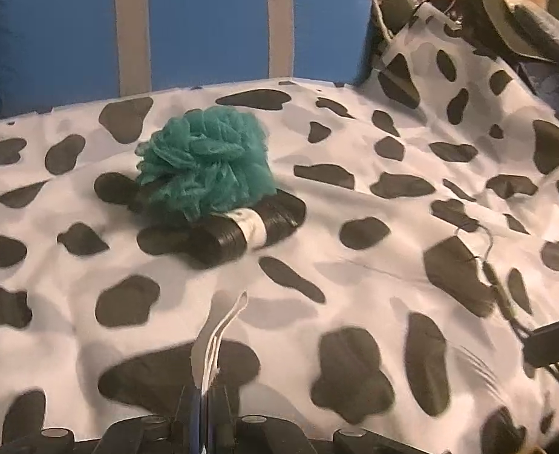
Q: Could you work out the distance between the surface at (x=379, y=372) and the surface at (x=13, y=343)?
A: 26.0 cm
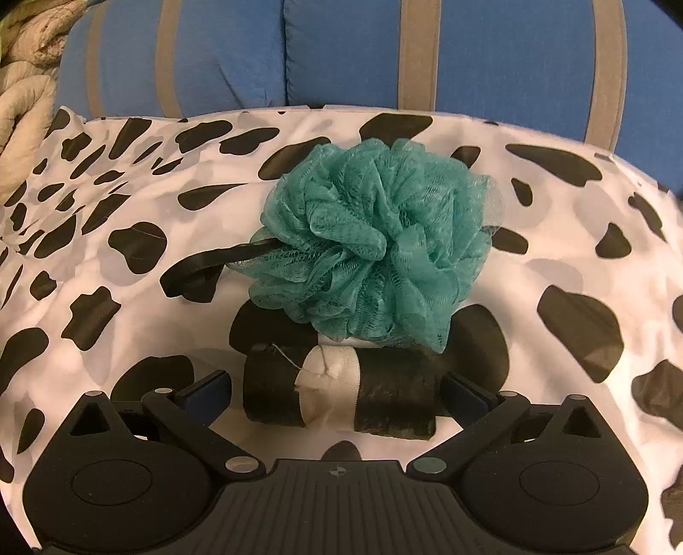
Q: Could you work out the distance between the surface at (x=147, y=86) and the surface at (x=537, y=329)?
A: 61.2 cm
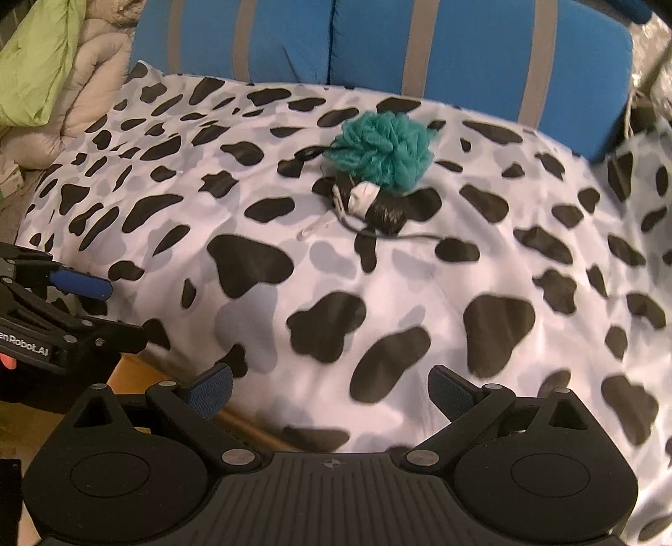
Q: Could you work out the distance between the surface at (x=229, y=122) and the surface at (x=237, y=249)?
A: 31.6 cm
